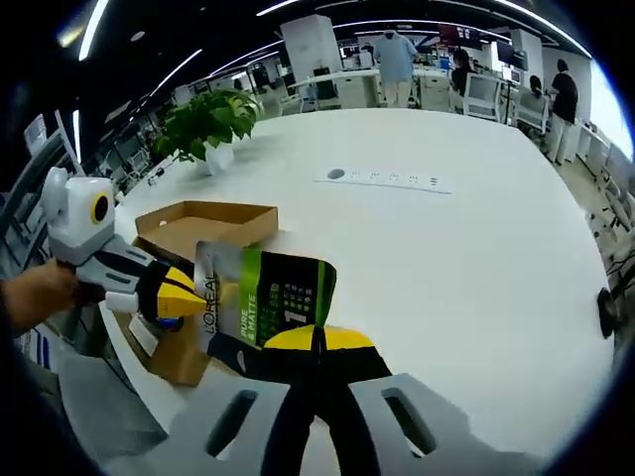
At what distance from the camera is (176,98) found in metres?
4.114

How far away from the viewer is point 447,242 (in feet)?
0.885

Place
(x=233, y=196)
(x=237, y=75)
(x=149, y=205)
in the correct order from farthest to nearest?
1. (x=237, y=75)
2. (x=149, y=205)
3. (x=233, y=196)

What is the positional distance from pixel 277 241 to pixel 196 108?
0.483 meters

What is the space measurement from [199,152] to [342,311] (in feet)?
1.817

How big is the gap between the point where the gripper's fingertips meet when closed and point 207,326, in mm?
126

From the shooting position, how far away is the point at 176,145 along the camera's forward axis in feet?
1.631

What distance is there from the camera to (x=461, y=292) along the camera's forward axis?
0.215 metres

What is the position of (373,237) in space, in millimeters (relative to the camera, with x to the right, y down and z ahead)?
(83, 5, 310)

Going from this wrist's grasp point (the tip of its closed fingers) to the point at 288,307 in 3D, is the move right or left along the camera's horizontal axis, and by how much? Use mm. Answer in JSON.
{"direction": "left", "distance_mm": 32}

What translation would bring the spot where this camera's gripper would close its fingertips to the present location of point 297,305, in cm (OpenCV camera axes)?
(-2.6, -0.8, 0.4)

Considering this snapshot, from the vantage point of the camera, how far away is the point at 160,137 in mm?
493

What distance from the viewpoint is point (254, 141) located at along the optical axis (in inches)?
31.02

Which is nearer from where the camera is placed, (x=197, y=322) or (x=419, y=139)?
(x=197, y=322)

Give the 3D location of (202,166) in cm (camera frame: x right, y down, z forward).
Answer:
(-40.8, -24.1, 63.0)

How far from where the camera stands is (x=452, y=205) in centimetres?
31.4

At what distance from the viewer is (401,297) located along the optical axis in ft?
0.776

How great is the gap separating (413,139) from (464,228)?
35.1 cm

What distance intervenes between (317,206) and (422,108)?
2.746 m

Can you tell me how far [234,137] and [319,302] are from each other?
1.080 meters

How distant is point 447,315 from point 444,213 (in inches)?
7.05

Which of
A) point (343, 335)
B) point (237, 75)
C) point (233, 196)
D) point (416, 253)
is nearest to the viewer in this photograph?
point (343, 335)

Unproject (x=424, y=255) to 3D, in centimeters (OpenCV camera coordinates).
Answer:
(14.7, 3.0, 26.6)

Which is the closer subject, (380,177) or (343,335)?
(343,335)

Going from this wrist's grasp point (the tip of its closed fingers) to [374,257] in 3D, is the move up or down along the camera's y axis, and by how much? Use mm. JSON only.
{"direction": "up", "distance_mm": 23}

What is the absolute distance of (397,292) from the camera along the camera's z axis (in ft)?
0.793

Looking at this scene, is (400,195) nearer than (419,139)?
Yes
